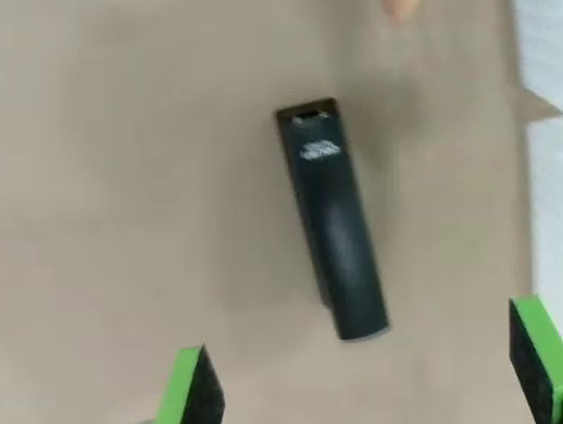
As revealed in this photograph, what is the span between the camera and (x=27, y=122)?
267 millimetres

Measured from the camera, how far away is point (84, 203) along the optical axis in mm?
286

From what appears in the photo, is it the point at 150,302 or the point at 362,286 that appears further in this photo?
the point at 150,302

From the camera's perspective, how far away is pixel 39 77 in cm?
25.8

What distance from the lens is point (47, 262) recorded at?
11.75 inches

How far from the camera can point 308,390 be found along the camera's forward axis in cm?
34.7

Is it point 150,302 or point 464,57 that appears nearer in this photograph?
point 464,57

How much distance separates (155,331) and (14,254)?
9.6 cm

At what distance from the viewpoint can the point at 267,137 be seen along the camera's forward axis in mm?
281

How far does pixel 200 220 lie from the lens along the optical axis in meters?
0.29

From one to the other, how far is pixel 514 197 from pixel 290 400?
7.65 inches

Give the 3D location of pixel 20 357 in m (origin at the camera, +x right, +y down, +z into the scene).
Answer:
(-0.172, 0.096, 0.322)

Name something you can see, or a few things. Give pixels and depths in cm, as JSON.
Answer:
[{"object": "stapler", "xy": [331, 218], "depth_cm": 25.2}]

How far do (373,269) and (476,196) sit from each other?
8.8cm

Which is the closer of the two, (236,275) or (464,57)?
(464,57)

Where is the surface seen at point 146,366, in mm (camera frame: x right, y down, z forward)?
(-87, 97, 330)

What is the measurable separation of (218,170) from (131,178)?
0.154 feet

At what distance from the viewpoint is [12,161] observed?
274 mm
